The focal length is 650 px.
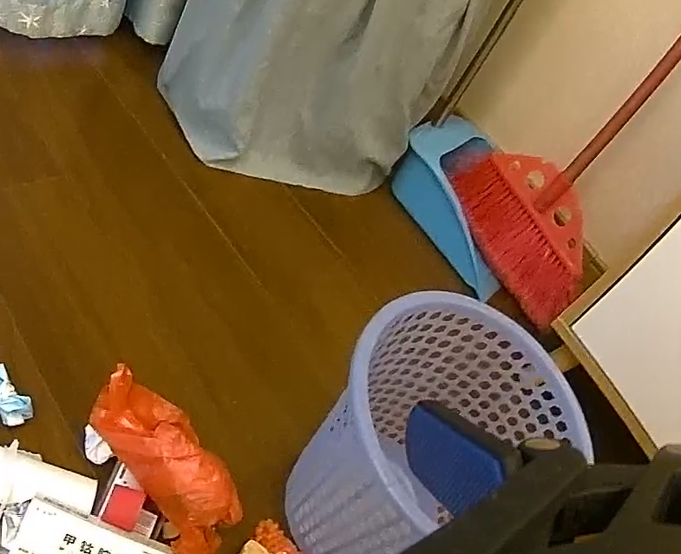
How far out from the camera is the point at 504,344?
586 millimetres

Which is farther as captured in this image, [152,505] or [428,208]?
[428,208]

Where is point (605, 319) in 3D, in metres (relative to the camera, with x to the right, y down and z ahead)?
(0.323, 0.050, 0.755)

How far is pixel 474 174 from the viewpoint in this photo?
968mm

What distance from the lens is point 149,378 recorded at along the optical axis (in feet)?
2.041

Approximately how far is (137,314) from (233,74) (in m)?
0.318

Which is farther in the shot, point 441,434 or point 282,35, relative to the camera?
point 282,35

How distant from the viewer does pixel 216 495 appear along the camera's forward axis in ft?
1.587

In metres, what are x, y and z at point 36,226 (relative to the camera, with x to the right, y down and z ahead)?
(-0.328, -0.056, 0.663)

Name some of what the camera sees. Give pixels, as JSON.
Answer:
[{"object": "basket", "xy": [441, 392]}]

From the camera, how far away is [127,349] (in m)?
0.631

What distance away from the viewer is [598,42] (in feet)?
2.819

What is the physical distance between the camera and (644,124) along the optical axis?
86.0cm

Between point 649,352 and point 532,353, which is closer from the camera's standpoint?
point 532,353

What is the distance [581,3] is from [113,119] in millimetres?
682

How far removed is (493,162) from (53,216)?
0.614 m

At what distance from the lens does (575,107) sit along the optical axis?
0.917m

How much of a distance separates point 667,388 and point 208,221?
1.970 ft
